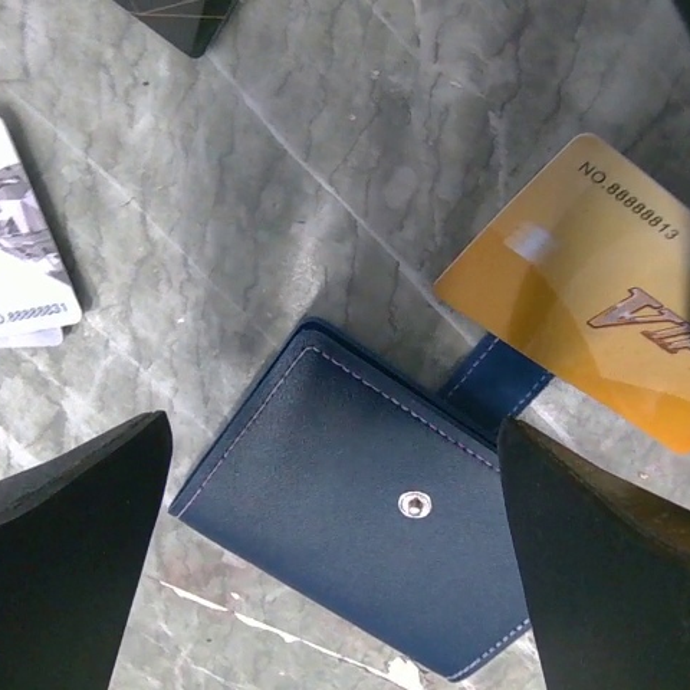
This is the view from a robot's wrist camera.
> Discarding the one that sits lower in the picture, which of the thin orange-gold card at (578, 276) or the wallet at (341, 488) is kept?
the thin orange-gold card
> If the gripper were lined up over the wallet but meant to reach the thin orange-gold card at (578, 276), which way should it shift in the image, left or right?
right
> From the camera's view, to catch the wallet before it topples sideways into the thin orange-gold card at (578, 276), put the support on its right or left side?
right
